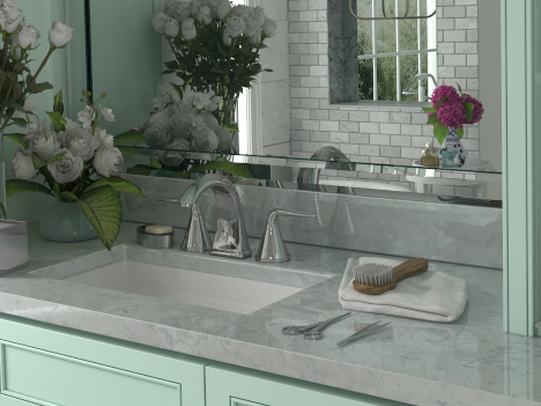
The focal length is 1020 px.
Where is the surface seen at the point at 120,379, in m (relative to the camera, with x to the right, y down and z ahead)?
(-0.29, 0.34, 2.01)

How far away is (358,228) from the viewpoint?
2.48 metres

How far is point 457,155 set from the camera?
91.8 inches

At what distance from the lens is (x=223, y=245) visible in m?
2.46

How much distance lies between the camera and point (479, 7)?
2.25 metres

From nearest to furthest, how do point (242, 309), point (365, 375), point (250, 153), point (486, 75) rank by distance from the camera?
point (365, 375)
point (486, 75)
point (242, 309)
point (250, 153)

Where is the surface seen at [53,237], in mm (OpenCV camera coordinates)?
(-554, 90, 2610)

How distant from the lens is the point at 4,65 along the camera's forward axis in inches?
93.4

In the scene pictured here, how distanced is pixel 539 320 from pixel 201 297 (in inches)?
35.1

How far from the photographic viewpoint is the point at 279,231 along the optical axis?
2.40 m

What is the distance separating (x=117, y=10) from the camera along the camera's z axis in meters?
2.80

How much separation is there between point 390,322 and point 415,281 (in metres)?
0.19

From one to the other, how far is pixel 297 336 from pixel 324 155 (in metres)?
0.75

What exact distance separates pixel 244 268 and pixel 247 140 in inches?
15.1

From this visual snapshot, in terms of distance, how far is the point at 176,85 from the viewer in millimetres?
2724

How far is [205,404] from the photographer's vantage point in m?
1.90

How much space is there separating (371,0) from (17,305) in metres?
1.05

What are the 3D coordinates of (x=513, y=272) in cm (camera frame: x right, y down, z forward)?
(42, 12, 185)

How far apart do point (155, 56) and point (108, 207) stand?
1.56 feet

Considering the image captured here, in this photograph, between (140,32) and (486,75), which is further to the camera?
(140,32)

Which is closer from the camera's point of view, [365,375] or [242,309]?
[365,375]

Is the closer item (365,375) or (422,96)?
(365,375)

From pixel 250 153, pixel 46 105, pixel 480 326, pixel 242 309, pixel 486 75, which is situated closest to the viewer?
pixel 480 326
